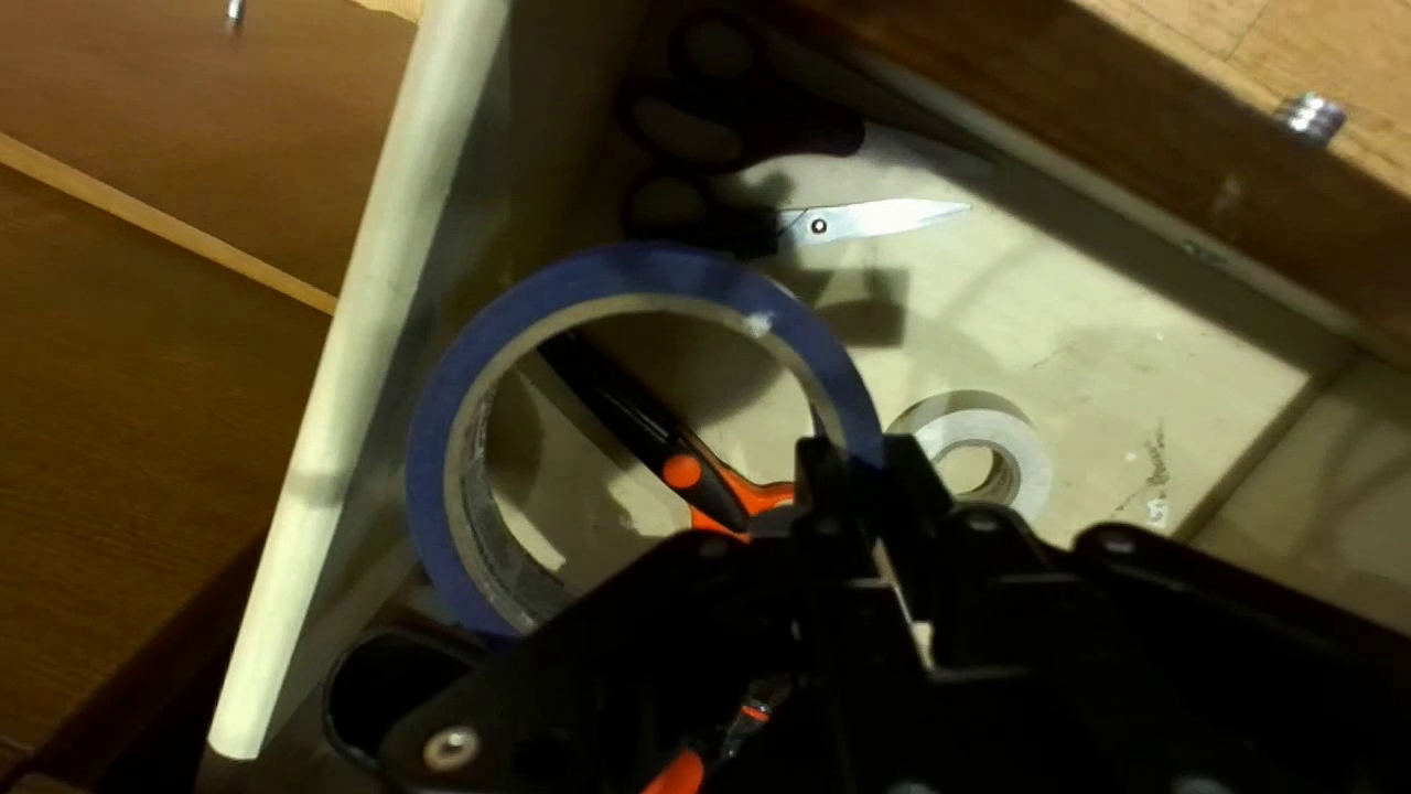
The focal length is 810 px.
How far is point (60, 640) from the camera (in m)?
0.193
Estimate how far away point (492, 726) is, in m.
0.087
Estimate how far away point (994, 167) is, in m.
0.274
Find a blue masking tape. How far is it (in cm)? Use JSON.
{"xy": [639, 277], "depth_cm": 15.7}
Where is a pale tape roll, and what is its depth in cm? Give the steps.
Position in the image: (952, 420)
Opposite edges: (929, 398), (1043, 504)
Size in pixels = sqrt((1043 - 929)^2 + (504 - 398)^2) = 156 px
True size ≈ 5.9 cm
Distance = focal length * true size / size in pixels = 810 * 5.9 / 156 = 30.6 cm
